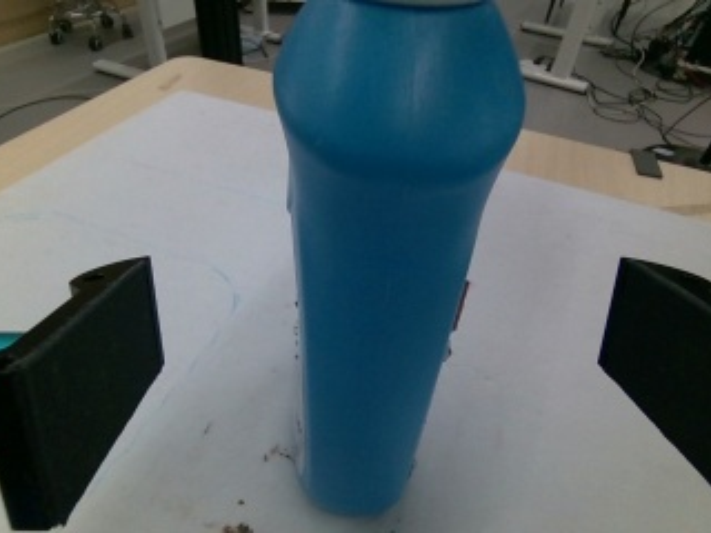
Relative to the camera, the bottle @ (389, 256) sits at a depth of 9.7 centimeters.
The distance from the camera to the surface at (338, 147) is 8.4 centimeters.
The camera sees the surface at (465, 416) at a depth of 22.0 centimeters.
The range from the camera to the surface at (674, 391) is 8.0 centimeters.
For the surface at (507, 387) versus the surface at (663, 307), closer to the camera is the surface at (663, 307).
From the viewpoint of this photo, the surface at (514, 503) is 19.3 centimeters away.
